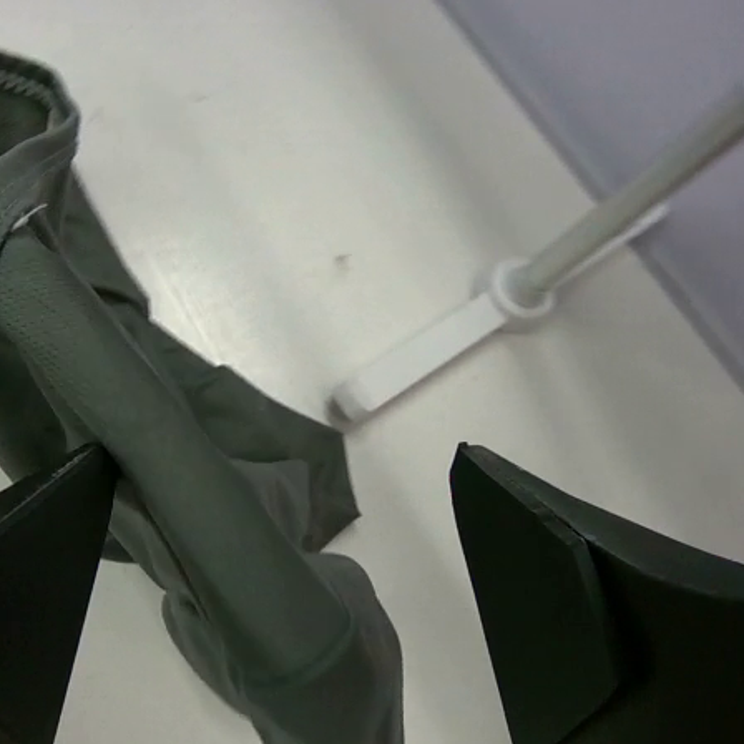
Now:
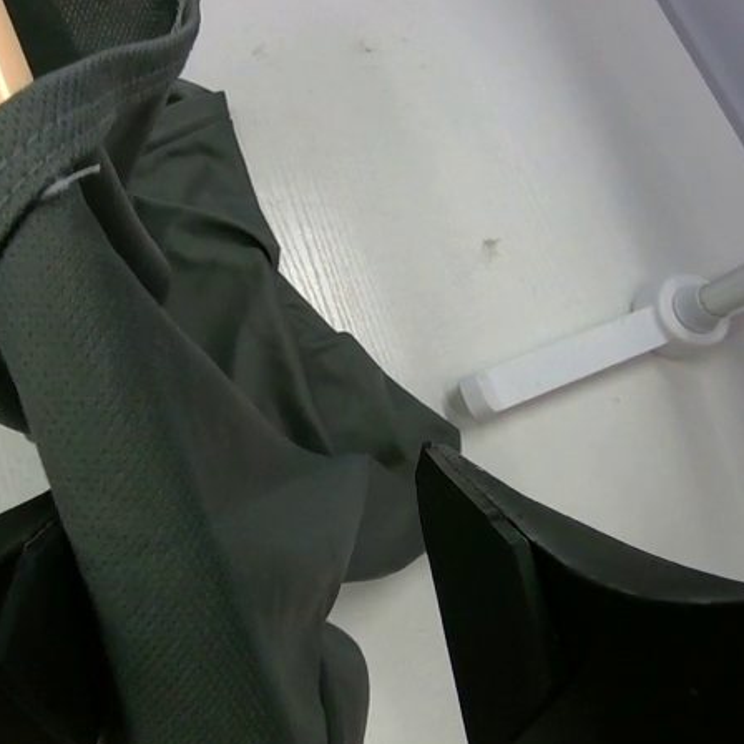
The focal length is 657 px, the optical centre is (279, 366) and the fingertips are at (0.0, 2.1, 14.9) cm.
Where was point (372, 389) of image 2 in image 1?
[257, 412]
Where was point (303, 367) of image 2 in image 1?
[190, 406]
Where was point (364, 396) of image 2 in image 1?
[251, 420]
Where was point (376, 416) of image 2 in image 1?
[265, 436]
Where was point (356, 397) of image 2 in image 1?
[243, 423]
